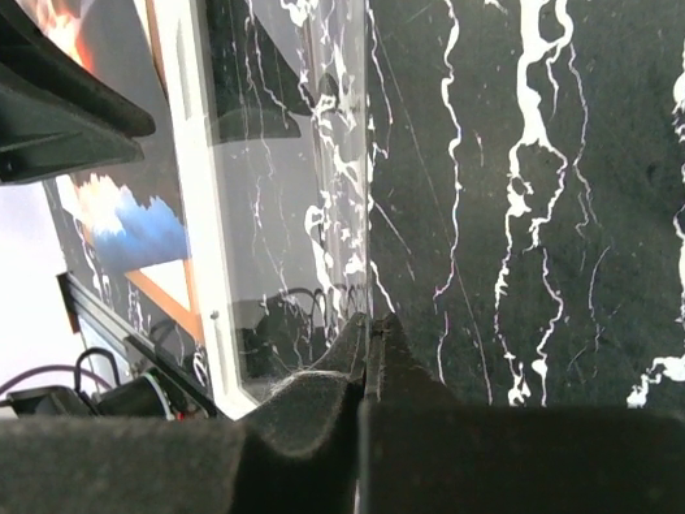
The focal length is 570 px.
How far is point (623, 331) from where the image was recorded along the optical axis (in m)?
0.192

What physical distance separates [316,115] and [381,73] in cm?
5.3

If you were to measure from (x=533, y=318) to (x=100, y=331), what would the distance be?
67.7 cm

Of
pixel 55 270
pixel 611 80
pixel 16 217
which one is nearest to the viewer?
pixel 611 80

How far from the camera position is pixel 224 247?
38.4 cm

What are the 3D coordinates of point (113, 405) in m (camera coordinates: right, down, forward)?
(-0.222, 0.145, 0.575)

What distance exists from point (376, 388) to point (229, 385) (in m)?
0.359

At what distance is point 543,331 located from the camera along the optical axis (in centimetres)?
22.0

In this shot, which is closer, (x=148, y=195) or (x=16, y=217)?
(x=148, y=195)

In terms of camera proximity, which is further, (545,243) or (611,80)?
(545,243)

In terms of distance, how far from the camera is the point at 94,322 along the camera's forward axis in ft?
2.555

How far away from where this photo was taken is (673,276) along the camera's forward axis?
17.3cm

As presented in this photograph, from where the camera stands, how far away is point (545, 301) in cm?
21.5

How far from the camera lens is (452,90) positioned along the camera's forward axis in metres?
0.218

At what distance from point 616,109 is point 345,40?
13.0 centimetres

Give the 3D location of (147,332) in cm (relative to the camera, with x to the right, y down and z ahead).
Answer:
(-20.4, 8.0, 61.9)

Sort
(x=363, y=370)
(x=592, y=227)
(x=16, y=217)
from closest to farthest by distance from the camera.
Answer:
(x=363, y=370) → (x=592, y=227) → (x=16, y=217)

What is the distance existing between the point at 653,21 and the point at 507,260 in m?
0.101

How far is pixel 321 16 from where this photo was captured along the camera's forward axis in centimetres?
26.3

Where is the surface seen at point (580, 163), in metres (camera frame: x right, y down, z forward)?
(0.082, -0.032, 0.186)

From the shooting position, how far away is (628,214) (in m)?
0.178

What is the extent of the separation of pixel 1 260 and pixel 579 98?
788 millimetres

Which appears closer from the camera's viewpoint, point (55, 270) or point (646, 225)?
point (646, 225)
